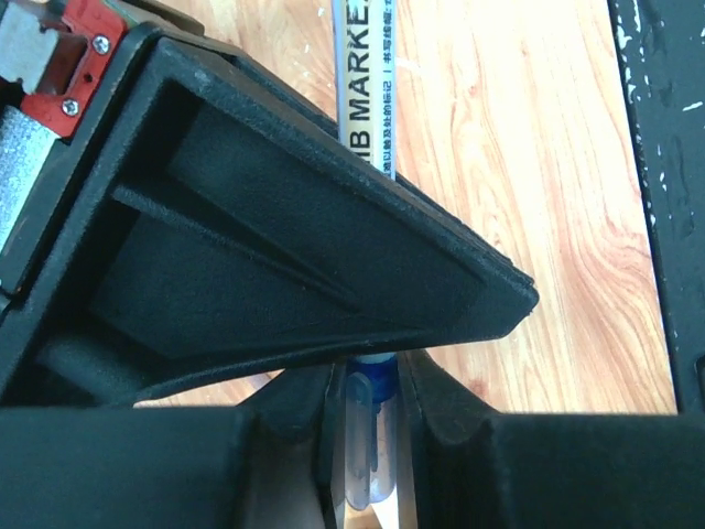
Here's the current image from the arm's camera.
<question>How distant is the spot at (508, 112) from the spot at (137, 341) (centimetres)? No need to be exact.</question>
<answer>The distance is about 23cm.</answer>
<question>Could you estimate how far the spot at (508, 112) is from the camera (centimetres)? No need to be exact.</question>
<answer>Roughly 26cm.</answer>
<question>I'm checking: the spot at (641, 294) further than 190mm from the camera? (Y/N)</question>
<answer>Y.</answer>
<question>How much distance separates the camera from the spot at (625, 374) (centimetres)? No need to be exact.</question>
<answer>The camera is 28cm from the spot at (625, 374).</answer>
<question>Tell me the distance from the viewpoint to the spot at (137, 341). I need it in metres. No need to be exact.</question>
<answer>About 0.10m from the camera.</answer>
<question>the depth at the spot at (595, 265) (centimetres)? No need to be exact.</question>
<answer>The depth is 27cm.</answer>
